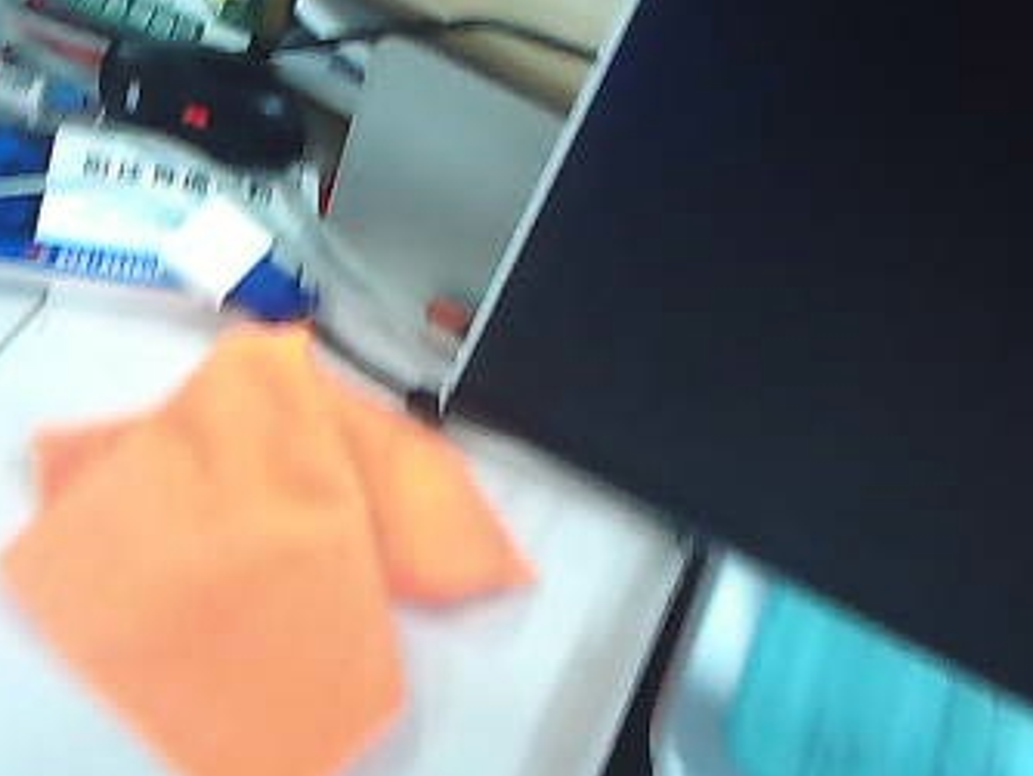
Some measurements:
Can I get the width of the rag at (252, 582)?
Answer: Around 19 cm
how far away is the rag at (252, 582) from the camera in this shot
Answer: Around 59 cm
